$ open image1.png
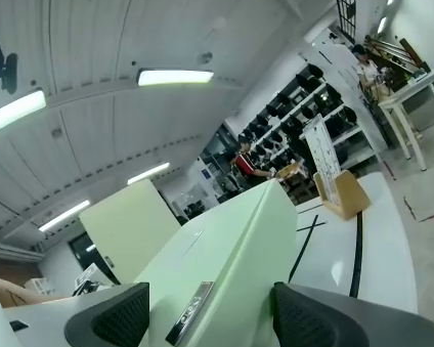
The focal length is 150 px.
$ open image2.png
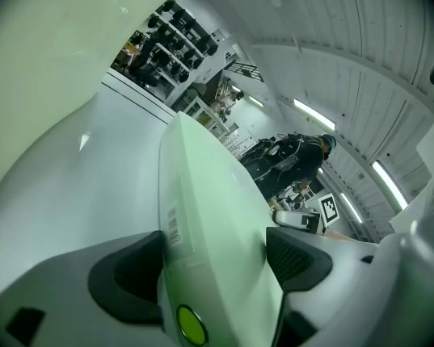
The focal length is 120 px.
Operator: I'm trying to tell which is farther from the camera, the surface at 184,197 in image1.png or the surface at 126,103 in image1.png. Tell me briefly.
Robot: Looks like the surface at 184,197 in image1.png.
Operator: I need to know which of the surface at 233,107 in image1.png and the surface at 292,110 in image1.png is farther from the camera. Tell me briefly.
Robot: The surface at 233,107 in image1.png is farther.
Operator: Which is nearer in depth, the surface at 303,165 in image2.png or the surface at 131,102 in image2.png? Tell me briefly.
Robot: Pretty sure it's the surface at 131,102 in image2.png.
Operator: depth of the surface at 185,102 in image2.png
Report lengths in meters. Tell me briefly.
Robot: Around 2.91 m.
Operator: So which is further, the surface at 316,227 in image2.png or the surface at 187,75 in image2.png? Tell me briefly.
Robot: The surface at 187,75 in image2.png, I'd say.
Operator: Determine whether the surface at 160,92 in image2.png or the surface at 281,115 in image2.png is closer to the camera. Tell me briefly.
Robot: The surface at 160,92 in image2.png, I think.
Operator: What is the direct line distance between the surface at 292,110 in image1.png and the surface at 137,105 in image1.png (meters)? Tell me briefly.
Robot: Roughly 2.51 m in a straight line.
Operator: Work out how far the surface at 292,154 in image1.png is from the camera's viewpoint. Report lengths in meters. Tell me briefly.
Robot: Approximately 2.75 m.
